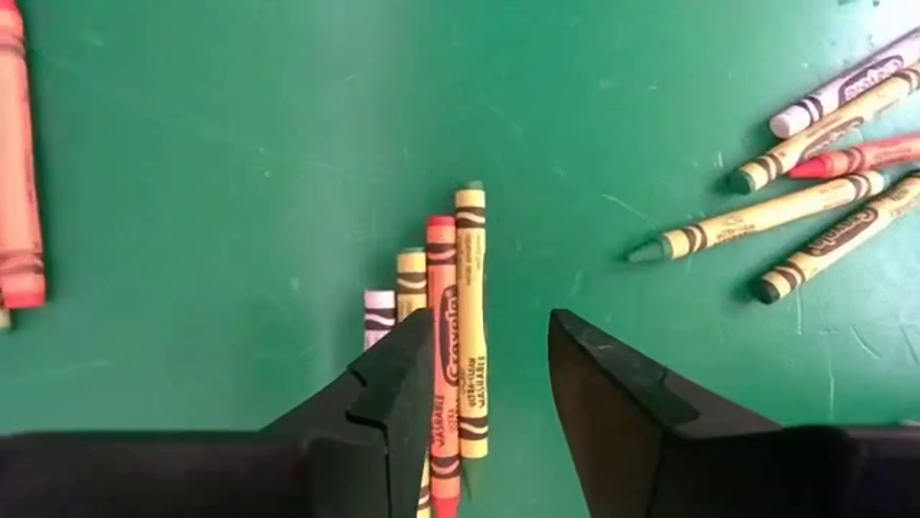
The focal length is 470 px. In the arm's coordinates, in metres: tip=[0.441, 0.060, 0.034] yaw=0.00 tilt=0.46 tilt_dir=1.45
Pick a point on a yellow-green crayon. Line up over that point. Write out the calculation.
Yellow-green crayon: at (470, 194)
Going straight down, the gripper lands at: (489, 328)
Offset right in the picture ≈ -0.005 m
Offset up in the picture ≈ 0.039 m
Picture right, in the arm's axes = (cos(yaw), sin(yaw)) = (cos(0.00), sin(0.00)) = (1.000, 0.000)
Picture up, in the arm's axes = (-sin(yaw), cos(yaw)) = (0.000, 1.000)
Move = offset right × picture right + offset up × picture up = -0.005 × (1.000, 0.000) + 0.039 × (0.000, 1.000) = (-0.005, 0.039) m
Goal = tip + move = (0.441, 0.060) + (-0.005, 0.039) = (0.436, 0.099) m
Distance to move = √((-0.005)² + 0.039²) = 0.039 m
Lined up before moving (within 0.02 m)? 0.039 ≥ 0.02, so no
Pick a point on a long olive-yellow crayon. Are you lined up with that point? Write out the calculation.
Long olive-yellow crayon: at (820, 199)
Going straight down, the gripper lands at: (489, 328)
Offset right in the picture ≈ 0.108 m
Offset up in the picture ≈ 0.041 m
Picture right, in the arm's axes = (cos(yaw), sin(yaw)) = (cos(0.00), sin(0.00)) = (1.000, 0.000)
Picture up, in the arm's axes = (-sin(yaw), cos(yaw)) = (0.000, 1.000)
Move = offset right × picture right + offset up × picture up = 0.108 × (1.000, 0.000) + 0.041 × (0.000, 1.000) = (0.108, 0.041) m
Goal = tip + move = (0.441, 0.060) + (0.108, 0.041) = (0.549, 0.101) m
Distance to move = √(0.108² + 0.041²) = 0.116 m
Lined up (within 0.02 m)? 0.116 ≥ 0.02, so no
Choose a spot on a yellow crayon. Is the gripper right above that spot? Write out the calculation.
Yellow crayon: at (810, 143)
Going straight down, the gripper lands at: (489, 328)
Offset right in the picture ≈ 0.105 m
Offset up in the picture ≈ 0.058 m
Picture right, in the arm's axes = (cos(yaw), sin(yaw)) = (cos(0.00), sin(0.00)) = (1.000, 0.000)
Picture up, in the arm's axes = (-sin(yaw), cos(yaw)) = (0.000, 1.000)
Move = offset right × picture right + offset up × picture up = 0.105 × (1.000, 0.000) + 0.058 × (0.000, 1.000) = (0.105, 0.058) m
Goal = tip + move = (0.441, 0.060) + (0.105, 0.058) = (0.546, 0.118) m
Distance to move = √(0.105² + 0.058²) = 0.120 m
Lined up (within 0.02 m)? 0.120 ≥ 0.02, so no
